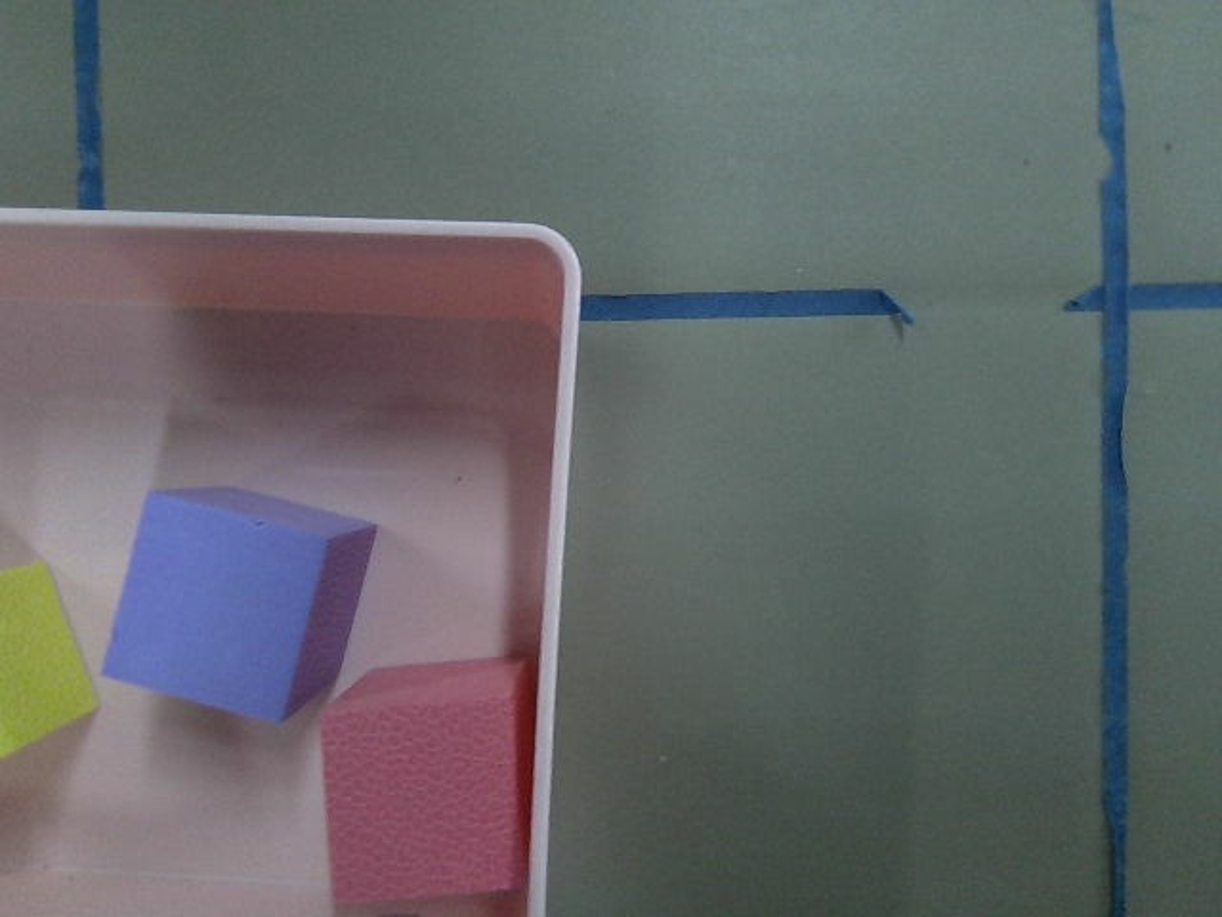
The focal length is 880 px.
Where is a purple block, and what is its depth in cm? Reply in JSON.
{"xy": [243, 581], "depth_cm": 28.2}
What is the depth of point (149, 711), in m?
0.342
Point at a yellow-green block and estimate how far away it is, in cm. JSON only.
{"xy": [48, 692], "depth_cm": 31.9}
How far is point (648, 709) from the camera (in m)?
0.343
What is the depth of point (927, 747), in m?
0.342
